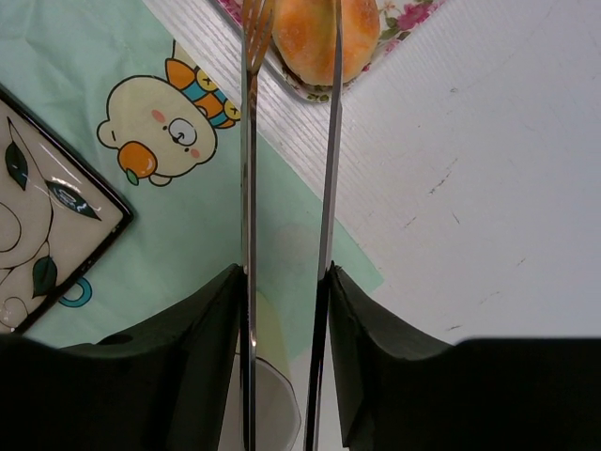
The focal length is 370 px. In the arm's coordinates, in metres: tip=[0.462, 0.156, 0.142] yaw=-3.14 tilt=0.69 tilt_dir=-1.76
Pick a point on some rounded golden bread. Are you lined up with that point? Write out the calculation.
Rounded golden bread: at (305, 23)
Going straight down, the gripper lands at: (266, 217)
Error right in the picture ≈ 0.020 m
Error up in the picture ≈ 0.118 m
Picture right, in the arm's axes = (cos(yaw), sin(yaw)) = (cos(-3.14), sin(-3.14)) = (-1.000, -0.002)
Picture up, in the arm's axes = (-sin(yaw), cos(yaw)) = (0.002, -1.000)
Move = error right × picture right + error up × picture up = 0.020 × (-1.000, -0.002) + 0.118 × (0.002, -1.000) = (-0.020, -0.118) m
New position = tip + move = (0.462, 0.156) + (-0.020, -0.118) = (0.442, 0.038) m
Length of the move = √((-0.020)² + (-0.118)²) = 0.120 m
Lined up (within 0.02 m)? 0.120 ≥ 0.02, so no
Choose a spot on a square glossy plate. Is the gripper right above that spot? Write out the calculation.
Square glossy plate: at (61, 215)
Going straight down, the gripper lands at: (266, 217)
Error right in the picture ≈ -0.134 m
Error up in the picture ≈ 0.006 m
Picture right, in the arm's axes = (cos(yaw), sin(yaw)) = (cos(-3.14), sin(-3.14)) = (-1.000, -0.002)
Picture up, in the arm's axes = (-sin(yaw), cos(yaw)) = (0.002, -1.000)
Move = error right × picture right + error up × picture up = -0.134 × (-1.000, -0.002) + 0.006 × (0.002, -1.000) = (0.134, -0.006) m
New position = tip + move = (0.462, 0.156) + (0.134, -0.006) = (0.596, 0.150) m
Length of the move = √(0.134² + (-0.006)²) = 0.134 m
Lined up (within 0.02 m)? 0.134 ≥ 0.02, so no
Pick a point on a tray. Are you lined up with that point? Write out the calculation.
Tray: at (401, 16)
Going straight down, the gripper lands at: (266, 217)
Error right in the picture ≈ 0.090 m
Error up in the picture ≈ 0.137 m
Picture right, in the arm's axes = (cos(yaw), sin(yaw)) = (cos(-3.14), sin(-3.14)) = (-1.000, -0.002)
Picture up, in the arm's axes = (-sin(yaw), cos(yaw)) = (0.002, -1.000)
Move = error right × picture right + error up × picture up = 0.090 × (-1.000, -0.002) + 0.137 × (0.002, -1.000) = (-0.090, -0.137) m
New position = tip + move = (0.462, 0.156) + (-0.090, -0.137) = (0.372, 0.019) m
Length of the move = √((-0.090)² + (-0.137)²) = 0.164 m
Lined up (within 0.02 m)? 0.164 ≥ 0.02, so no
